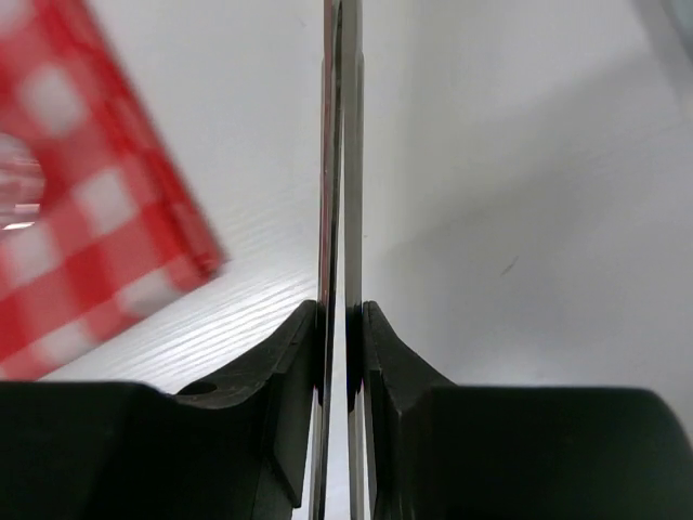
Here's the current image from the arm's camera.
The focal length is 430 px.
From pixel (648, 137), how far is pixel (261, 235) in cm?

20.7 centimetres.

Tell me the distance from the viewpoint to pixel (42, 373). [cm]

23.6 centimetres.

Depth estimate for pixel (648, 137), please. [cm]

21.4 centimetres.

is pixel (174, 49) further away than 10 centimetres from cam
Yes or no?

Yes.

